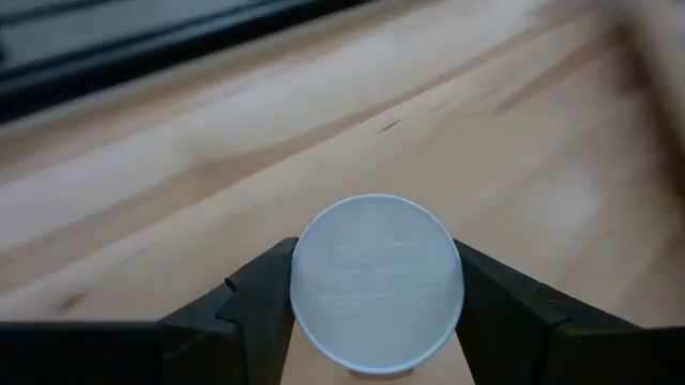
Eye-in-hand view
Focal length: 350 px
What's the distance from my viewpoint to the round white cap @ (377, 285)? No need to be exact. 9 cm
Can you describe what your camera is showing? My black gripper fingers are closed around something with a round white cap, above a light wooden surface with a dark-edged object at the upper left.
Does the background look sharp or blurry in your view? Blurry, especially toward the right.
